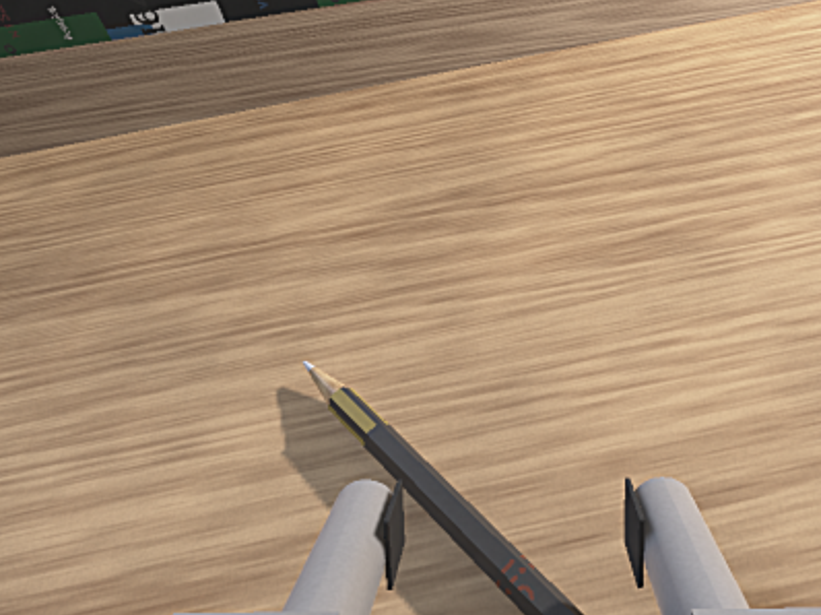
Aligning with the spot at pixel [442, 535]. Lateral correction? Vertical correction? [mm] Reply in plain English.
=> Before approaching the spot at pixel [442, 535], the arm must first move 16 mm to the left and 15 mm down.
How far must you still advance to be level with the pencil? [mm] Reply in plain English.
=> Projected onto the approach axis, the distance from the fingertips to the pencil comes to 12 mm.
gripper to the pencil: go left or go right? Reply in plain English.
=> To reach the pencil, the hand has to go left.
distance left right from fingers to the spot at pixel [549, 463]? [mm] Reply in plain English.
=> I need to move sideways to line up with the spot at pixel [549, 463], and the move is 9 mm to the right.
The spot at pixel [549, 463]: still ahead of the fingertips after they advance 50 mm in the direction they face?
=> no
Estimate how far from the lens the spot at pixel [442, 535] is. [mm] Reply in plain English.
=> Seen from the camera, the spot at pixel [442, 535] lies at a depth of 145 mm.
